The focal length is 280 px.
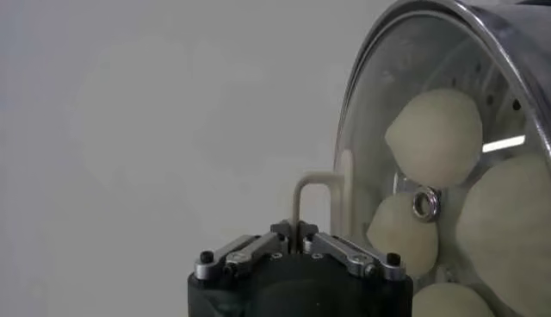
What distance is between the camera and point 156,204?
509 mm

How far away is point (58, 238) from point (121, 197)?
0.125 metres

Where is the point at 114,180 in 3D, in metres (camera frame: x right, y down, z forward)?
(-0.294, 0.038, 0.511)

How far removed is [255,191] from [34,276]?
1.321 ft

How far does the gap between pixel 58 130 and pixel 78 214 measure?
16.0 cm

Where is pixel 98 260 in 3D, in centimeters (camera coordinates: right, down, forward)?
(-31.2, 17.6, 49.0)

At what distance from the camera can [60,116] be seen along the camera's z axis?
51.9 cm

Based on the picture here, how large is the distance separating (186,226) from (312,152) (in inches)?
10.60

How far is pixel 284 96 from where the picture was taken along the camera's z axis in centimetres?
56.2

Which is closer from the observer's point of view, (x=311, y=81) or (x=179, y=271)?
(x=179, y=271)

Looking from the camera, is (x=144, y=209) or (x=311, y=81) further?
(x=311, y=81)

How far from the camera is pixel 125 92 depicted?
0.535m

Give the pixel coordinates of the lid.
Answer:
(435,133)

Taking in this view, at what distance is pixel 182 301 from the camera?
1.590 ft

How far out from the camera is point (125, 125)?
52.5cm

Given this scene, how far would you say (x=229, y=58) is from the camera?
567 mm

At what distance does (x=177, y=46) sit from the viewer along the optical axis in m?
0.558
